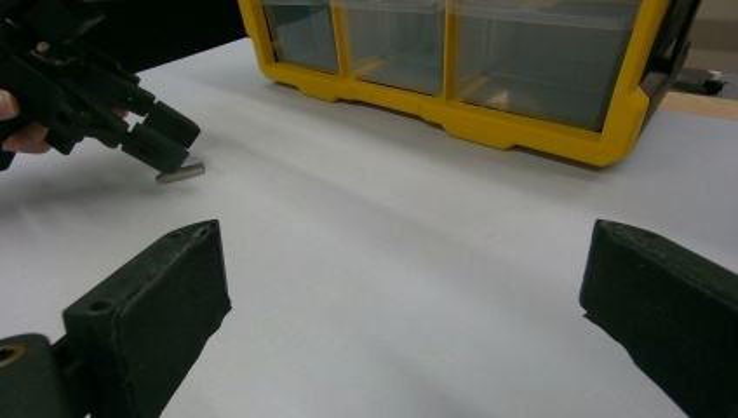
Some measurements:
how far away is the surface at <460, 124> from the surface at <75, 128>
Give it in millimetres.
Around 265 millimetres, point to point.
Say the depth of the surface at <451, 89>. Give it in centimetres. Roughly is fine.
I'd say 30 centimetres.
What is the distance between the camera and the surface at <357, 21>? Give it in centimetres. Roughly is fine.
Maybe 34 centimetres.
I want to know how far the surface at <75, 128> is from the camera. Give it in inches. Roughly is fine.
The surface at <75, 128> sits about 9 inches away.
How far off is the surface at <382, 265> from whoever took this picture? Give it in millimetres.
About 207 millimetres from the camera.
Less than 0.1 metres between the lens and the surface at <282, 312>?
No.
